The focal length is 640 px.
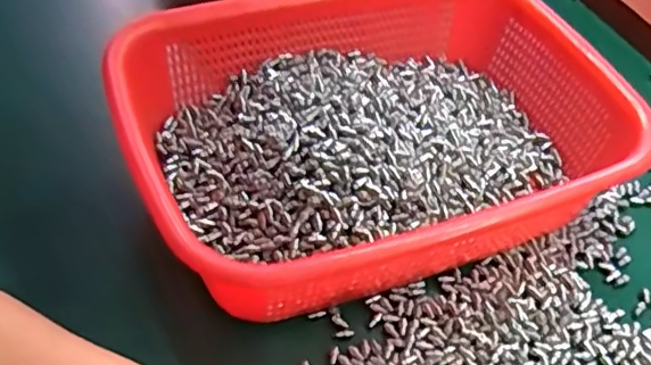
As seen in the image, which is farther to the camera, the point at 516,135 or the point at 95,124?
the point at 95,124

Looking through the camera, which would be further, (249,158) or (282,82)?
(282,82)

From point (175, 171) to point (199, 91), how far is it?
0.209ft

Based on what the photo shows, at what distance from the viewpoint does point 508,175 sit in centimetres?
41.3

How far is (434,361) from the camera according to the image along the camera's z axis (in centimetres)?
32.6

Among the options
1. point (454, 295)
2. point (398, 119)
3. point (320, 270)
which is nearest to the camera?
point (320, 270)

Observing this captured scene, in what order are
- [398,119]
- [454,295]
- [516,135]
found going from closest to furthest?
[454,295] → [398,119] → [516,135]

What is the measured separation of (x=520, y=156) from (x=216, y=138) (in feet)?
0.661

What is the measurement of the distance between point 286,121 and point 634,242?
0.233m

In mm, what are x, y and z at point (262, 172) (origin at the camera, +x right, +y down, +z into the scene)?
(-35, -5, 364)

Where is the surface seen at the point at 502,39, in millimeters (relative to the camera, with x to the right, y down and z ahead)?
(128, -101, 467)

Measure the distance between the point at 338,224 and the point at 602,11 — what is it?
0.425 meters

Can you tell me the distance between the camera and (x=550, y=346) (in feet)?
1.110

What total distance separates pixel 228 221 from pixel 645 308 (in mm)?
249

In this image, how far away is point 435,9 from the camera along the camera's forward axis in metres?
0.461

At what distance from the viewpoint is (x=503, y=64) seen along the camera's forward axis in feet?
1.559

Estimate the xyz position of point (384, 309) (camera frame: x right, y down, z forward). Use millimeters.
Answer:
(33, 71, 347)

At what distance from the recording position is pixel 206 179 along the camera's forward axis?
38.2 cm

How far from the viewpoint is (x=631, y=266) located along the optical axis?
0.385 m

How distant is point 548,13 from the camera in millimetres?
423

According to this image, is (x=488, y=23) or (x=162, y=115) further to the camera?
(x=488, y=23)

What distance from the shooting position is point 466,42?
48.2cm

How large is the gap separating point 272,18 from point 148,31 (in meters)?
0.081
